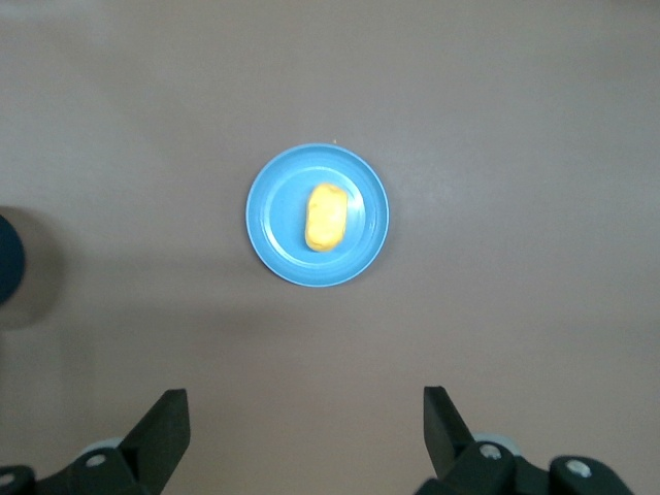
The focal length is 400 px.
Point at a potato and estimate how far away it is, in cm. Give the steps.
Position in the image: (325, 217)
Edges: (324, 250), (328, 183)
Apparent size = sqrt((328 - 324)^2 + (250 - 183)^2) = 67 px
True size ≈ 8.9 cm
Distance = focal length * true size / apparent size = 400 * 8.9 / 67 = 53.1 cm
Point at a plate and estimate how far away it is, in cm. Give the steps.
Position in the image: (270, 221)
Edges: (245, 216), (389, 216)
Apparent size = 389 - 245 = 144 px
True size ≈ 19.8 cm
Distance = focal length * true size / apparent size = 400 * 19.8 / 144 = 55.0 cm
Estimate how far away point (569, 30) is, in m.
0.565
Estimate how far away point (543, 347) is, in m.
0.598
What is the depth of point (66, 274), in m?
0.570
